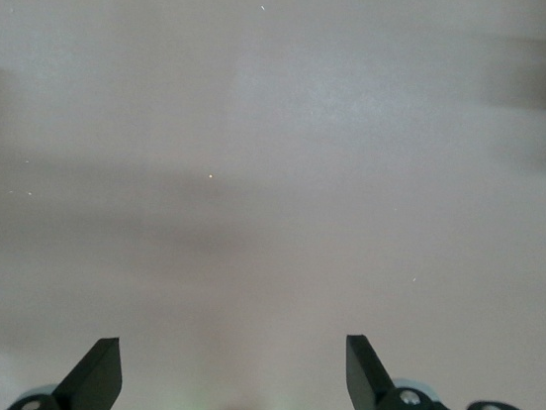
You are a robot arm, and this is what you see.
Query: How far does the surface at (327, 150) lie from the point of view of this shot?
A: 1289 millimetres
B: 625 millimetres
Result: B
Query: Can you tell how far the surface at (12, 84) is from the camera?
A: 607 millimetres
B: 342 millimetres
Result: A
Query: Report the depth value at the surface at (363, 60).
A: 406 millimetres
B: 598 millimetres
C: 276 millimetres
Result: B
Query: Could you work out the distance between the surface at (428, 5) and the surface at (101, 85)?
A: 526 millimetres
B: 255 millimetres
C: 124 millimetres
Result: A
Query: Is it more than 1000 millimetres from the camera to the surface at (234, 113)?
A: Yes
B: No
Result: B
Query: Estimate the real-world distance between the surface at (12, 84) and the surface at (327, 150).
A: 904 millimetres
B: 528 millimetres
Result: B
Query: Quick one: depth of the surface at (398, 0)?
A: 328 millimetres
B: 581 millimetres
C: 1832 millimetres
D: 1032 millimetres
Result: B
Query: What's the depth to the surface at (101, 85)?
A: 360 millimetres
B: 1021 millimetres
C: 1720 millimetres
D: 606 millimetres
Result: D
